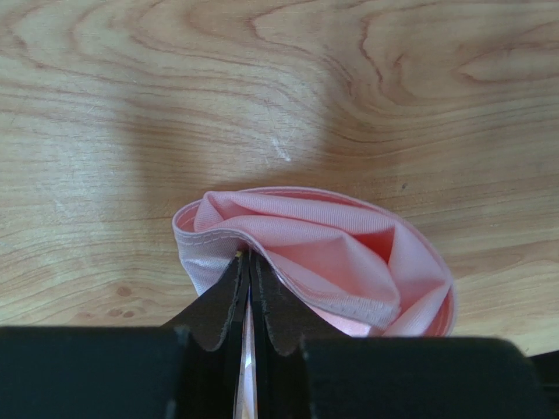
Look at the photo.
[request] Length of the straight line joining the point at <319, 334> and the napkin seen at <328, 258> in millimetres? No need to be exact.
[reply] around 63 mm
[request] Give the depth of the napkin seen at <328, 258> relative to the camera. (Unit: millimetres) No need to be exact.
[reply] around 139 mm
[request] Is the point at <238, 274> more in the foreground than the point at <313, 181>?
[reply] yes
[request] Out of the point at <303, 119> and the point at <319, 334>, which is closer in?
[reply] the point at <319, 334>
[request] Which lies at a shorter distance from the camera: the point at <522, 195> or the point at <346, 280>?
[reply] the point at <346, 280>
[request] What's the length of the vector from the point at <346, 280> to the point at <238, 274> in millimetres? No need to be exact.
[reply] around 43 mm
